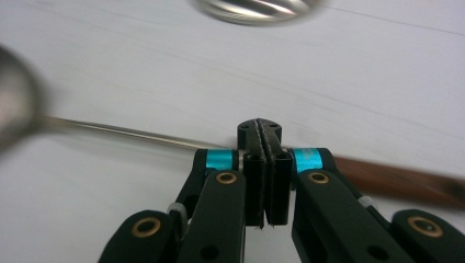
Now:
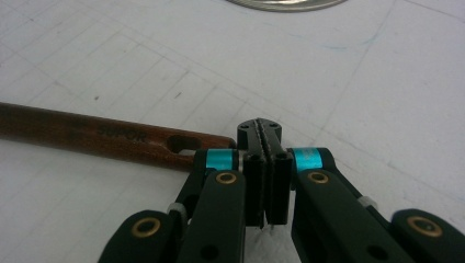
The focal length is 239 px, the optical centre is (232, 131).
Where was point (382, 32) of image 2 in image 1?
[352, 34]
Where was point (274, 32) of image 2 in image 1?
[277, 40]
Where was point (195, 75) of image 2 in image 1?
[227, 71]
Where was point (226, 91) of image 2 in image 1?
[252, 79]
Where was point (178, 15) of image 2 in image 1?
[204, 35]
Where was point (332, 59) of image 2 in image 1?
[322, 53]
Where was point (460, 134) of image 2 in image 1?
[417, 89]
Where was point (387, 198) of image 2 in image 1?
[378, 131]
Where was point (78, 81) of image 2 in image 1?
[140, 83]
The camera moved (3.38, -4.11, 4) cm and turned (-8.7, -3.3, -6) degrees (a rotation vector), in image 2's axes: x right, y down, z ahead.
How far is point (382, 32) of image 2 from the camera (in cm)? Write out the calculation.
In image 1: (352, 34)
Lens distortion: small
With the camera's turn undone = (352, 34) rotated by (8.7, 3.3, 6) degrees = (393, 0)
Disparity in y = 0 − 32 = -32 px
Pixels from centre = 0 − 131 = -131 px
Depth = (focal length × move down − pixels from centre × move ahead) / disparity = (239 × (-4.11) − (-131) × 4) / (-32) = (-982.29 − (-524)) / (-32) = -458.29 / (-32) = 14.3 cm
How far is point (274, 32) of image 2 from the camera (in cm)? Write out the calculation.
In image 1: (277, 40)
Lens distortion: small
With the camera's turn undone = (277, 40) rotated by (8.7, 3.3, 6) degrees = (307, 1)
Disparity in x = 307 − 274 = 33 px
Pixels from centre = 307 − 232 = 75 px
Depth = (focal length × move right − pixels from centre × move ahead) / disparity = (239 × 3.38 − 75 × 4) / 33 = (807.82 − 300) / 33 = 507.82 / 33 = 15.4 cm
